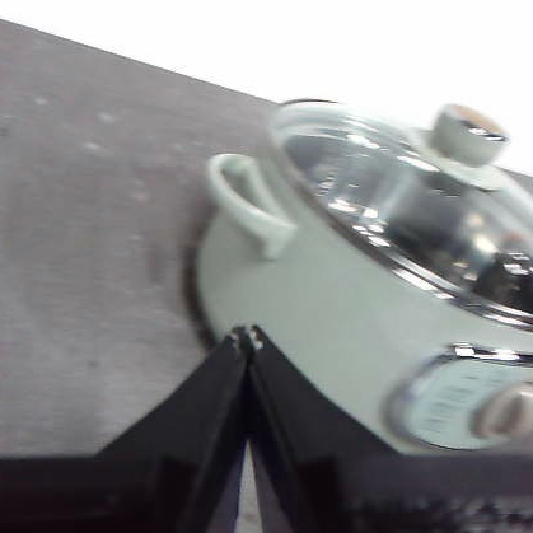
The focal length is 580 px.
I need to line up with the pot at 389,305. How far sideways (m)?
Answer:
0.072 m to the right
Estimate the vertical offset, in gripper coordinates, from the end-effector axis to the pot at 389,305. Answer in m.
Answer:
0.065 m down
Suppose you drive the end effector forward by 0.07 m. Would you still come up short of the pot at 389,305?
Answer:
yes
